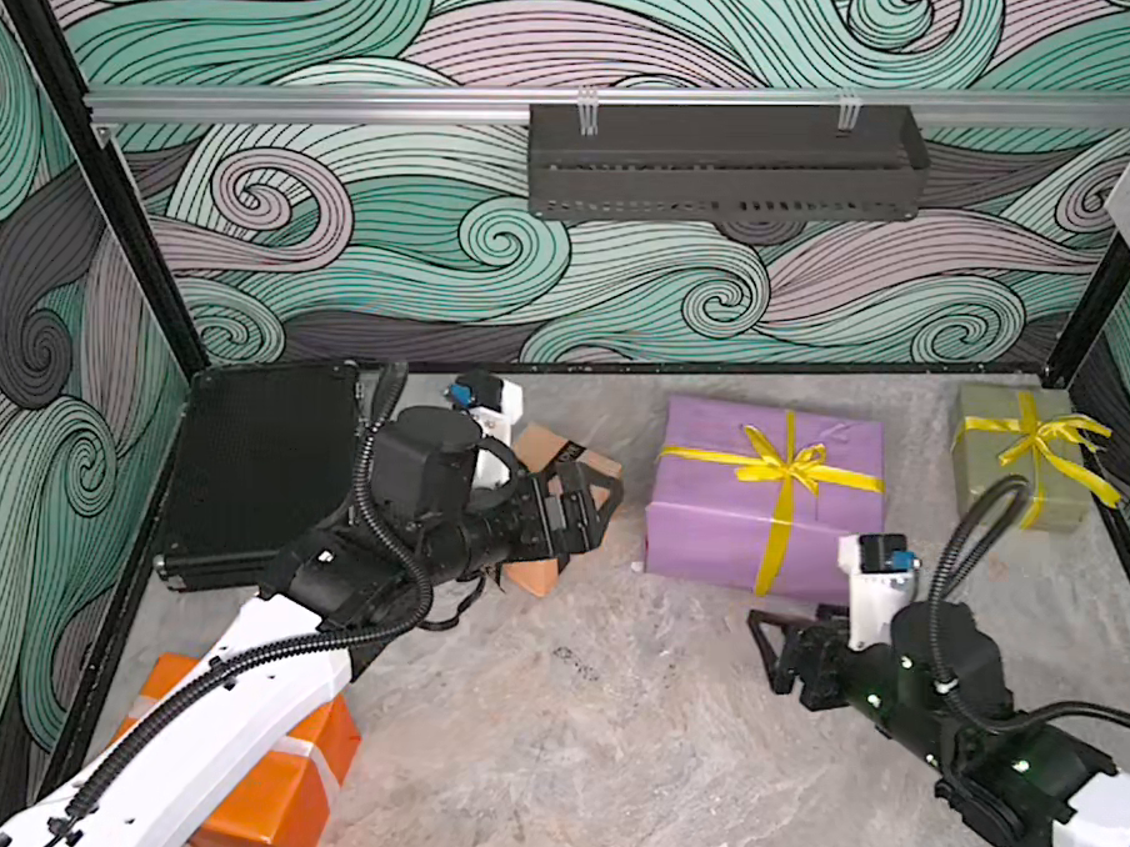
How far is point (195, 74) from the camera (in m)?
0.96
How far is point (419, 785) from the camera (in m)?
0.88
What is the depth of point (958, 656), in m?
0.60
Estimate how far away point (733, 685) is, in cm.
94.7
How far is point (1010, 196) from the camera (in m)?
1.08
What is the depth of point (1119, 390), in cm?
116.0
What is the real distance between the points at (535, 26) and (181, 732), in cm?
74.3
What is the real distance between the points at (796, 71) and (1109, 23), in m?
0.32
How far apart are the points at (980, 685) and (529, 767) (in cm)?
45.8
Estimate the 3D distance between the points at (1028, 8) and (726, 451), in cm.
54.1
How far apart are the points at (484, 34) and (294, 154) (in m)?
0.27
